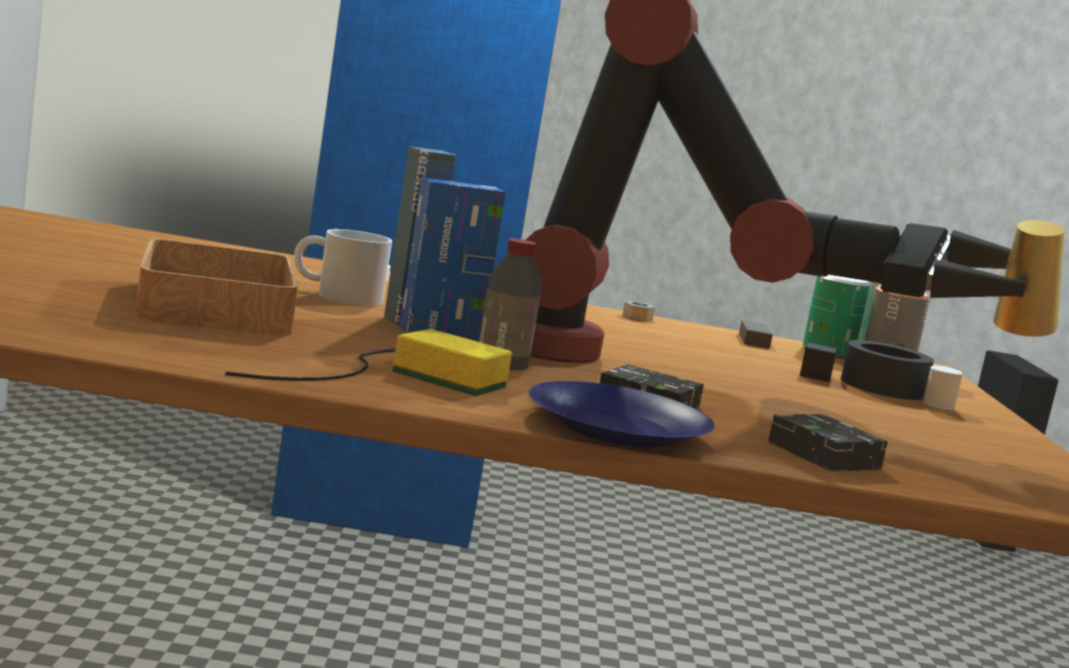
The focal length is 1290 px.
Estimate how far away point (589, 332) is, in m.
1.482
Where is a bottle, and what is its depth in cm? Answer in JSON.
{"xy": [513, 303], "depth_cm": 136.9}
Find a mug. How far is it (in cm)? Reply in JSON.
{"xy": [349, 266], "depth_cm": 158.1}
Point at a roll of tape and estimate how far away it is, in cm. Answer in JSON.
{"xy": [886, 370], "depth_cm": 158.7}
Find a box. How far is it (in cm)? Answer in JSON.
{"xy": [828, 442], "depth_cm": 120.0}
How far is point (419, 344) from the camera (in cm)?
127.1
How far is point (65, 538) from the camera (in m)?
2.707
